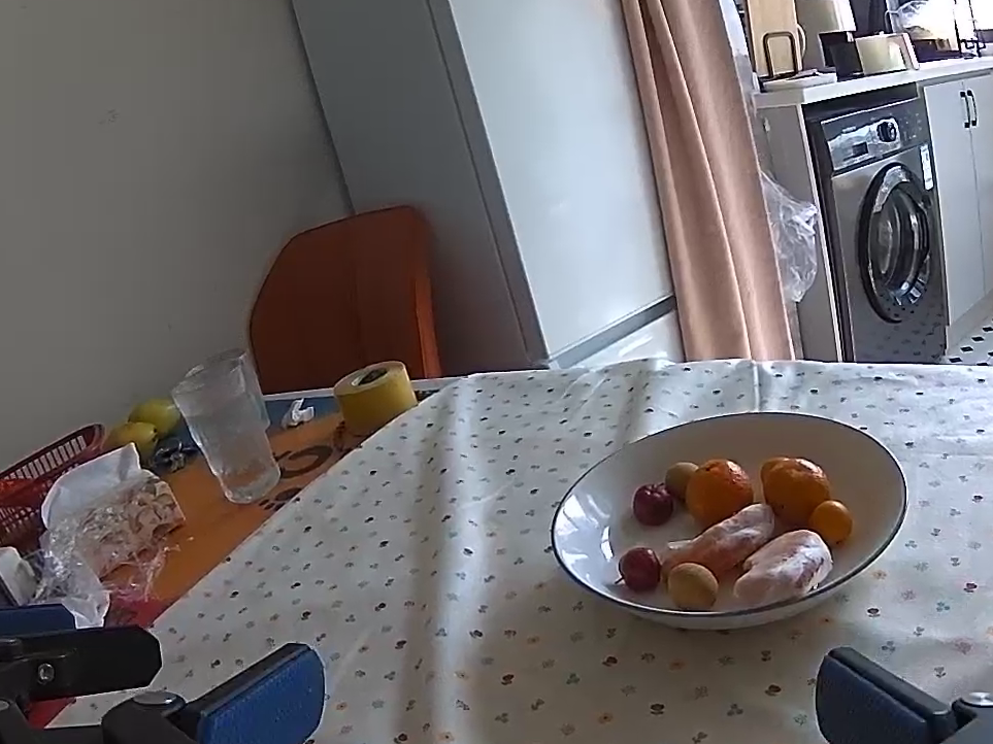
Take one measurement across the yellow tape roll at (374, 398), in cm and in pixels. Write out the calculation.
Physical size ≈ 8.1 cm
Edge pixels: (340, 412), (412, 382)
Apparent size = √((412 - 340)² + (412 - 382)²) = 78 px
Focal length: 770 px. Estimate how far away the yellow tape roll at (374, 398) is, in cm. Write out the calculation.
Depth = focal length × physical size / apparent size = 770 × 8.1 / 78 = 80.0 cm
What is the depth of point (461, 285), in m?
1.351
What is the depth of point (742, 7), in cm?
155.6
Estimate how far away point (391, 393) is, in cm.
77.1
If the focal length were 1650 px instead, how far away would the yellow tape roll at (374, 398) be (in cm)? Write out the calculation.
Depth = focal length × physical size / apparent size = 1650 × 8.1 / 78 = 171.3 cm
